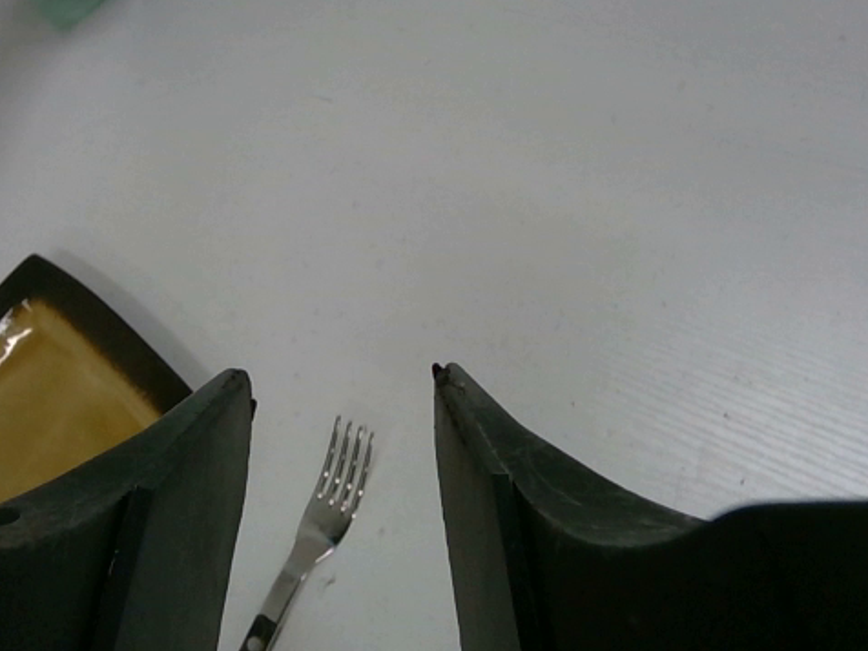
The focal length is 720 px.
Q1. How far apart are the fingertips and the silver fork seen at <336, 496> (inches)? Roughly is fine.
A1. 8 inches.

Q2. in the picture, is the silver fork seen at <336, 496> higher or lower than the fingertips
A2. Lower.

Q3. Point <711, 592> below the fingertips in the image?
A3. Yes.

